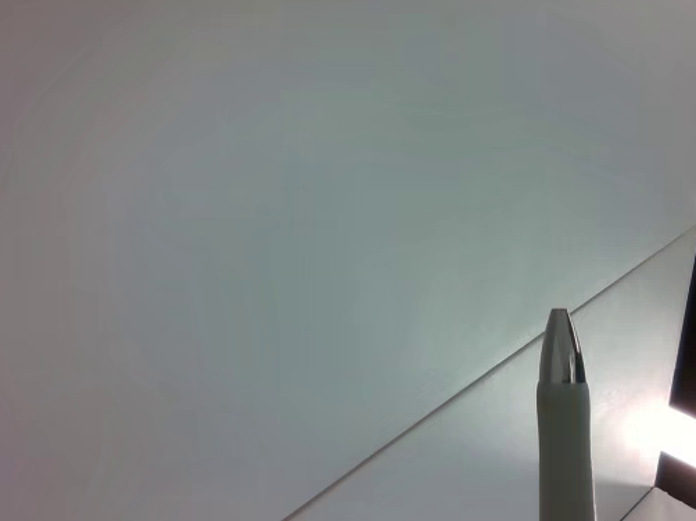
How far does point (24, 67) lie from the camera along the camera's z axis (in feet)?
1.175

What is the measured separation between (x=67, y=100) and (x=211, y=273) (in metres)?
0.127

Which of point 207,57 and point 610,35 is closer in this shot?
point 207,57

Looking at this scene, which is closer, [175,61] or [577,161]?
[175,61]

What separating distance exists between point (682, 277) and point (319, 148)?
2.179 ft

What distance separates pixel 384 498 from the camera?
26.05 inches

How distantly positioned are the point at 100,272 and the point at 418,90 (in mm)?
239

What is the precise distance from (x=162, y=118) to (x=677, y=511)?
3.356ft

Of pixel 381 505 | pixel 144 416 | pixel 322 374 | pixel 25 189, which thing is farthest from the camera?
pixel 381 505

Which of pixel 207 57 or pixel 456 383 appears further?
pixel 456 383

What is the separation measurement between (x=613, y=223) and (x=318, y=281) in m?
0.405

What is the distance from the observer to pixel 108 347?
43.0 centimetres

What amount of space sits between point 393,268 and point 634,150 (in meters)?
0.346

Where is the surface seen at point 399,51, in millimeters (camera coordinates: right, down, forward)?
(32, -128, 519)

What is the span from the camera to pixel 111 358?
43.4 cm

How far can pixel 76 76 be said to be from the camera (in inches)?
14.77

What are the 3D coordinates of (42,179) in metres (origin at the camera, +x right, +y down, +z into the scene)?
(-0.135, -0.036, 0.378)

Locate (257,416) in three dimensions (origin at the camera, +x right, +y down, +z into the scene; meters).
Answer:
(-0.056, 0.097, 0.525)

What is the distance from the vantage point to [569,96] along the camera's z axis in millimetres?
683

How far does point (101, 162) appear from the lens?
397 mm

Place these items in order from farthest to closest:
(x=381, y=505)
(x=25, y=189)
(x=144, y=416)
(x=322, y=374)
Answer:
(x=381, y=505), (x=322, y=374), (x=144, y=416), (x=25, y=189)

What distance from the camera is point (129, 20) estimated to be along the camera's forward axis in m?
0.385

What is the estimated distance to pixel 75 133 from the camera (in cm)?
38.3
